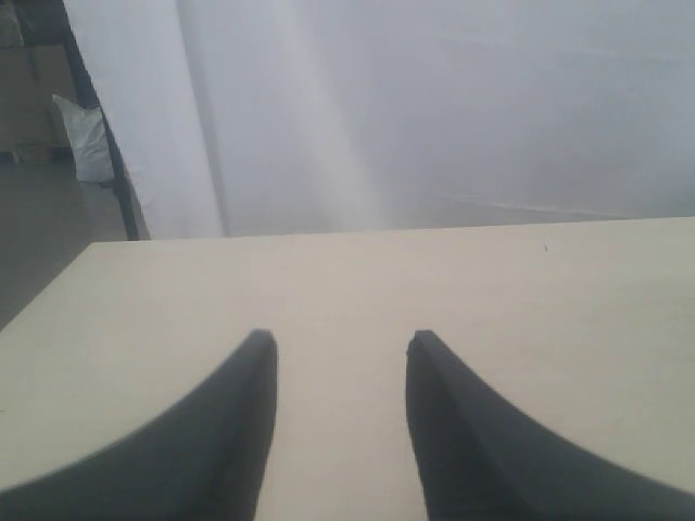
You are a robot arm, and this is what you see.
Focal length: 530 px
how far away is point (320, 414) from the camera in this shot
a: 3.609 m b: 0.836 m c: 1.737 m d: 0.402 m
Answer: d
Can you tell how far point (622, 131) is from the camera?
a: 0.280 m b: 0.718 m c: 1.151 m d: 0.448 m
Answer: b
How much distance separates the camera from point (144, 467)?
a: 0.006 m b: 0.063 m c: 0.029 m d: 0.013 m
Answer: b
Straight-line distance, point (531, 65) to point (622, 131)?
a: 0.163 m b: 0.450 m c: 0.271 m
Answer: a
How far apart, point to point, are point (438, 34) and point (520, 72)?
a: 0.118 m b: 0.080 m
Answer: a
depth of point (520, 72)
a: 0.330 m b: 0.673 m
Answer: b
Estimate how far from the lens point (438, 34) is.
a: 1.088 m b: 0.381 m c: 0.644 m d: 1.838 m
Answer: c
